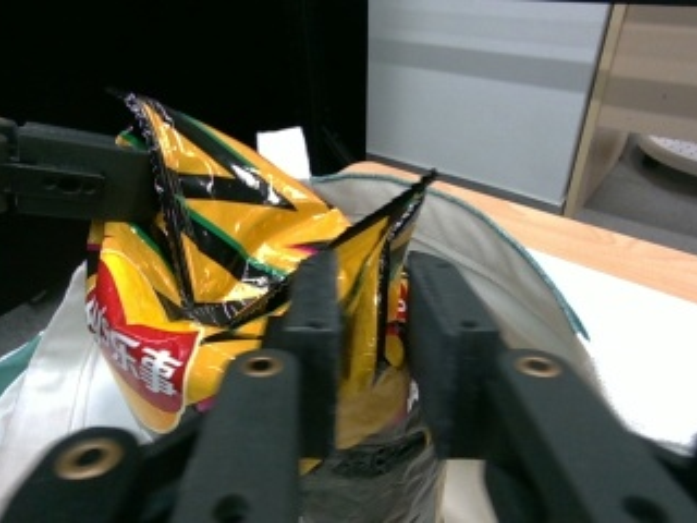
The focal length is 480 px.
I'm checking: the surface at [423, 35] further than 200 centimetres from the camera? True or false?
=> False.
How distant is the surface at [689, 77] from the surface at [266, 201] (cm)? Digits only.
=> 133
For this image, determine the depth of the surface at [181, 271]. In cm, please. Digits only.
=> 14
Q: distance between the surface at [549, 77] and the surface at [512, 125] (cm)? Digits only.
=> 17
